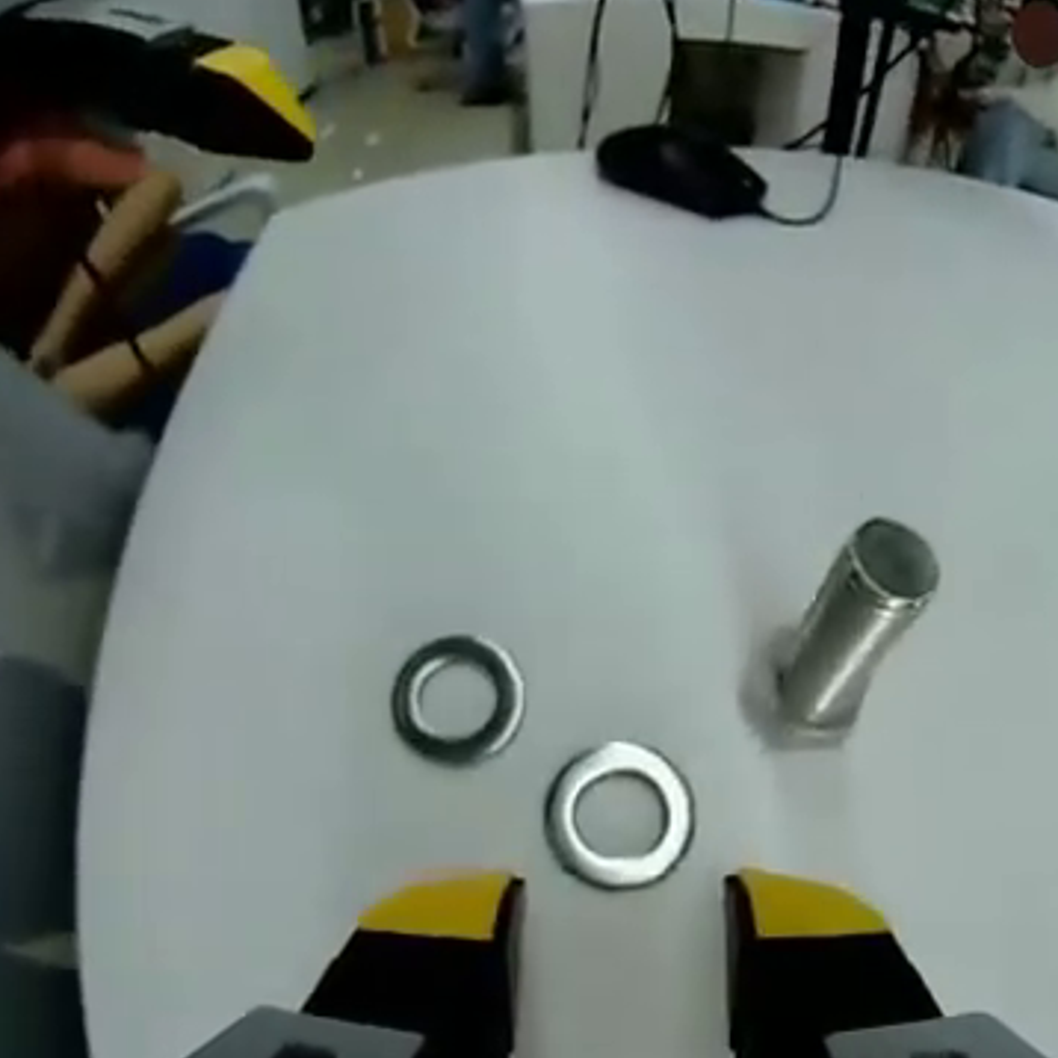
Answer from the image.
Tell me the width of the small washer seen at (619, 760) in the real world. [cm] Return JSON.
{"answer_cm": 3.4}

Report the depth value at the small washer seen at (619, 760). [cm] Return JSON.
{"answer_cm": 15.2}

